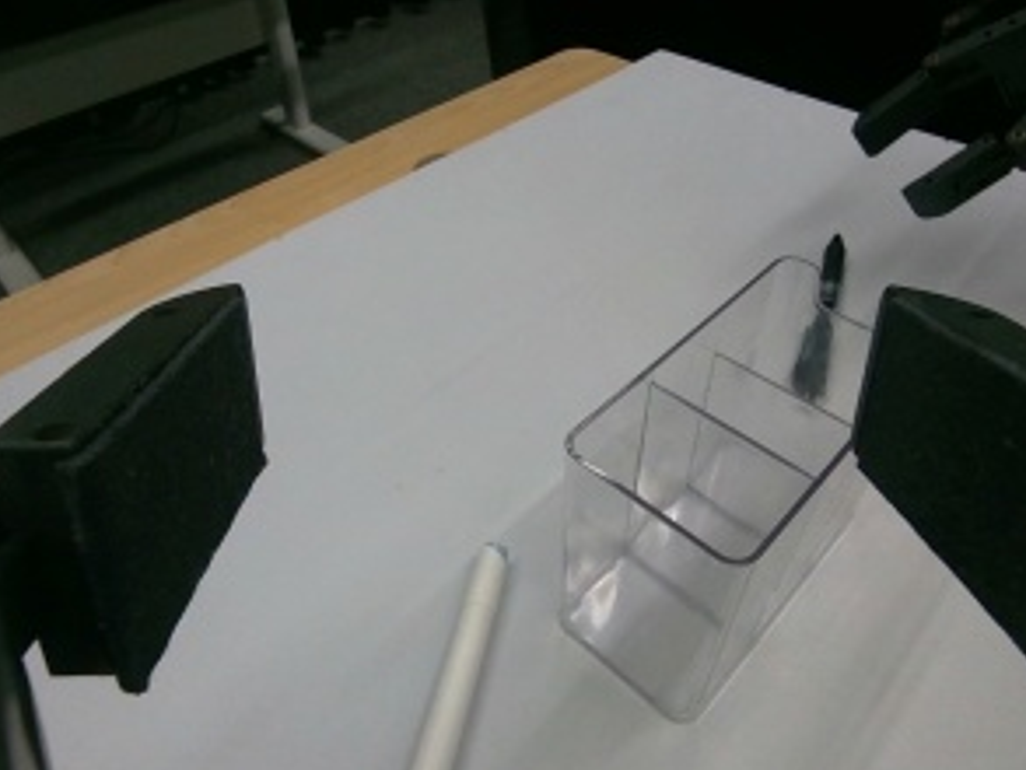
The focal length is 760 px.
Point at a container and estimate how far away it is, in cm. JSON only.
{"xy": [709, 481], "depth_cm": 25.0}
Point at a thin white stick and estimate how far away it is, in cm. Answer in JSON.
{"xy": [439, 740], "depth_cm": 25.1}
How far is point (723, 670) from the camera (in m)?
0.24
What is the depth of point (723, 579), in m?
0.19
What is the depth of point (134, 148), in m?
2.05
